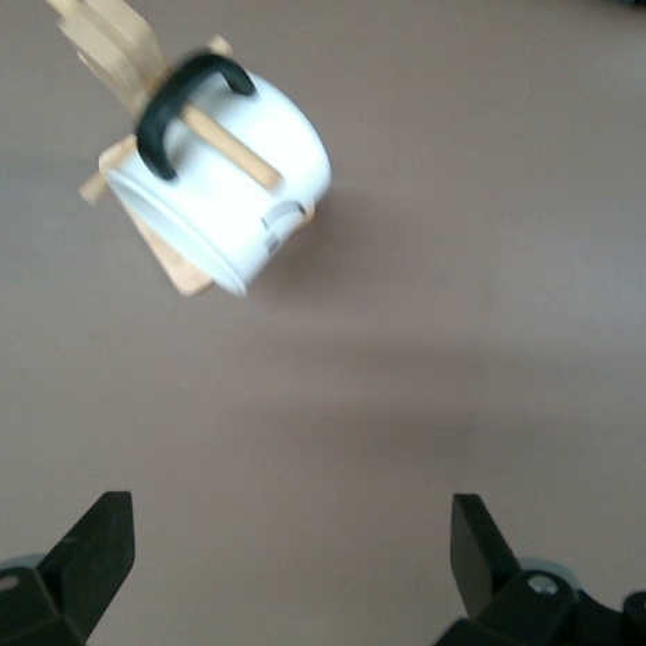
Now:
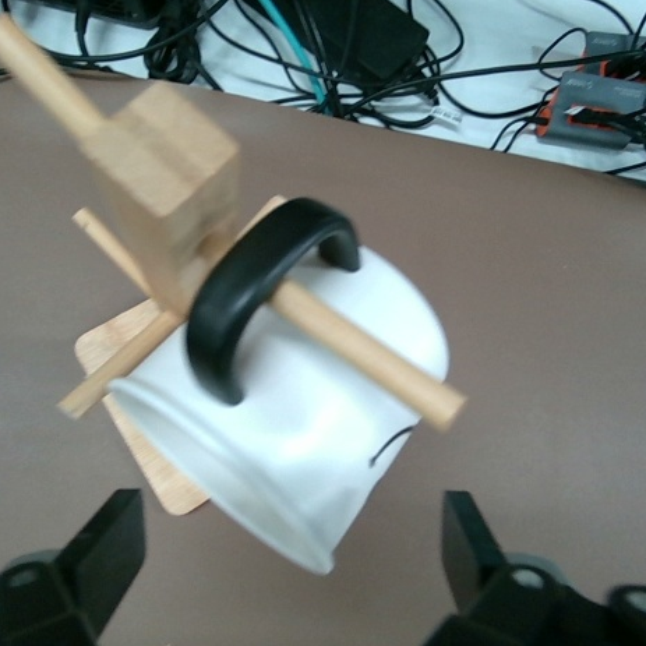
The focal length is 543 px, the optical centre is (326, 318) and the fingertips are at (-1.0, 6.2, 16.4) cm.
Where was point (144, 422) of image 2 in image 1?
[132, 203]
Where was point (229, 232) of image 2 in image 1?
[160, 74]
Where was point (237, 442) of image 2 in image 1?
[177, 207]
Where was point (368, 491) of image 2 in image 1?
[266, 243]
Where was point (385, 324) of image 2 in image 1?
[269, 134]
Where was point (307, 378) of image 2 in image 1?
[216, 167]
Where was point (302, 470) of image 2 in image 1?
[216, 224]
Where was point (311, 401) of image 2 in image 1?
[220, 182]
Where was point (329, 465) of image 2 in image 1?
[233, 223]
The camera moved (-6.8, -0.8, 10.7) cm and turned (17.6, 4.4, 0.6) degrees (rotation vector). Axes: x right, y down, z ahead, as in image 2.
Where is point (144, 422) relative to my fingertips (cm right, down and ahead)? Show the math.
In image 1: (132, 203)
Lens distortion: small
With the camera's turn undone = (132, 203) rotated by (-17.6, -4.4, -0.6) degrees = (87, 373)
Disparity in x = 87 - 144 = -57 px
Pixels from centre = 87 - 326 = -239 px
Depth = (focal length * move right - pixels from centre * move ahead) / disparity = (543 * (-6.8) - (-239) * 10.7) / (-57) = (-3692.4 - (-2557.3)) / (-57) = -1135.1 / (-57) = 19.9 cm
Right of the camera = (x - centre x) * depth / focal length = (144 - 326) * 19.9 / 543 = -6.7 cm
Down from the camera = (y - centre y) * depth / focal length = (422 - 318) * 19.9 / 543 = 3.8 cm
Offset = (right, down, depth) - fingertips = (-6.7, 3.8, 19.9) - (-1.0, 6.2, 16.4) = (-5.7, -2.4, 3.5) cm
Between the fingers? no
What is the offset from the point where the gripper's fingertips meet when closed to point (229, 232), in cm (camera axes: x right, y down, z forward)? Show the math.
In image 1: (160, 74)
Lens distortion: small
With the camera's turn undone = (160, 74) rotated by (-17.6, -4.4, -0.6) degrees = (127, 253)
Disparity in x = 127 - 229 = -102 px
Pixels from centre = 127 - 326 = -199 px
Depth = (focal length * move right - pixels from centre * move ahead) / disparity = (543 * (-6.8) - (-199) * 10.7) / (-102) = (-3692.4 - (-2129.3)) / (-102) = -1563.1 / (-102) = 15.3 cm
Right of the camera = (x - centre x) * depth / focal length = (229 - 326) * 15.3 / 543 = -2.7 cm
Down from the camera = (y - centre y) * depth / focal length = (232 - 318) * 15.3 / 543 = -2.4 cm
Offset = (right, down, depth) - fingertips = (-2.7, -2.4, 15.3) - (-1.0, 6.2, 16.4) = (-1.7, -8.6, -1.1) cm
Between the fingers? no
